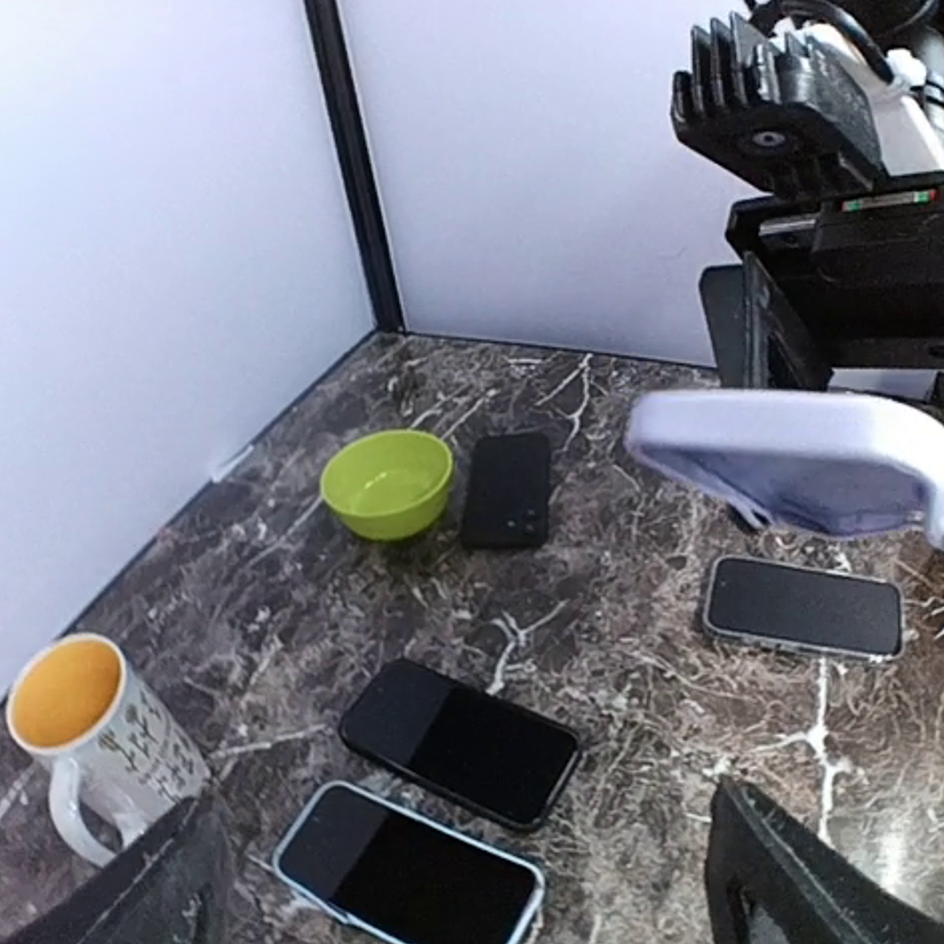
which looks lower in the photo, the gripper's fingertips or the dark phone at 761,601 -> the gripper's fingertips
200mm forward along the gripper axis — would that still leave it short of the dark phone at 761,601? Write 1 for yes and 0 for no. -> 1
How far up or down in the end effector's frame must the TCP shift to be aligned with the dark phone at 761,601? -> down: 182mm
